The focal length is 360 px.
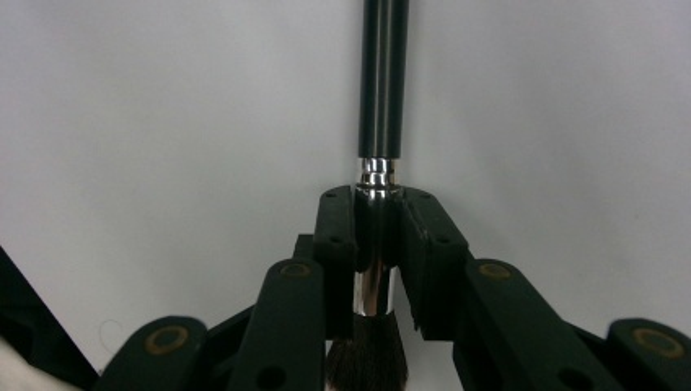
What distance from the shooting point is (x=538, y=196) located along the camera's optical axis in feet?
0.338

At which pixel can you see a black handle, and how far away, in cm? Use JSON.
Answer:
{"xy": [383, 80], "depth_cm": 8.0}

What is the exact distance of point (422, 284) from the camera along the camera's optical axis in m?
0.071

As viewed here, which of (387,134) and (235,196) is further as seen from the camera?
(235,196)

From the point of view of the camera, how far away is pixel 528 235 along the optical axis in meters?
0.105

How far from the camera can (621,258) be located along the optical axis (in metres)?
0.104

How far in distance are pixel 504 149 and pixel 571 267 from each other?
4.2 centimetres

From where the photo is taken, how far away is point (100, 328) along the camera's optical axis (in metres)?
0.126

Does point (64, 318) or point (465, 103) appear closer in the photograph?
point (465, 103)

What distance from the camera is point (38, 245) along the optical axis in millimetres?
122

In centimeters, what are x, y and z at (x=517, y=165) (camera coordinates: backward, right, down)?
(-10.2, 5.0, -0.9)

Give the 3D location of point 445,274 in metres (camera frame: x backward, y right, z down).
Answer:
(-0.070, 0.020, 0.016)

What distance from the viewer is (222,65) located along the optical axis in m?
0.105

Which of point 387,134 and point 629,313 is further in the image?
point 629,313

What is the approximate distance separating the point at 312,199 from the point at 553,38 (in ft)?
0.265

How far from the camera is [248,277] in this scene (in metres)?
0.117

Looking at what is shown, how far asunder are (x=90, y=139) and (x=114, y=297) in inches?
2.15

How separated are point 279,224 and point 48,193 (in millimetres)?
80
